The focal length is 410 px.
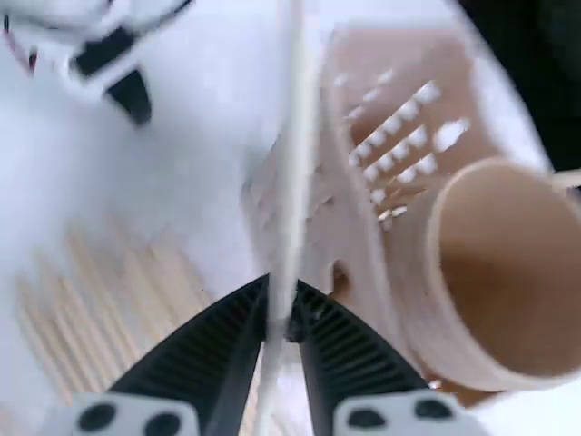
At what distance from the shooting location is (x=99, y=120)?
302 mm

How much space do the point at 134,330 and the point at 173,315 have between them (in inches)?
1.00

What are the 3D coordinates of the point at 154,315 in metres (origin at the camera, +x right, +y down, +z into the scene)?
(-0.086, 0.068, 0.273)

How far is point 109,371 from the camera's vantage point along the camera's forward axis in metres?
0.256

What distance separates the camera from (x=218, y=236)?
1.003 feet

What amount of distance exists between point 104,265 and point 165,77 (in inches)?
6.22

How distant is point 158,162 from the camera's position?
309mm

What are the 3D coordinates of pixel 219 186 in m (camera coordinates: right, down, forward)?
(-0.052, -0.020, 0.321)

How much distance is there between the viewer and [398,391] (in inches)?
3.21

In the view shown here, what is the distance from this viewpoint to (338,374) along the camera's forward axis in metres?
0.087

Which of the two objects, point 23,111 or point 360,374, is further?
point 23,111

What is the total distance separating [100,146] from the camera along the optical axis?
295 mm

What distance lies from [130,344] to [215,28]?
26.9 centimetres

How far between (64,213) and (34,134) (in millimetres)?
60

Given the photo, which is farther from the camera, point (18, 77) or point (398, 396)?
point (18, 77)

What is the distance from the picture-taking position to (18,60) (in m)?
0.293

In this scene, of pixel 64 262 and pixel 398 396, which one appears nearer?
pixel 398 396
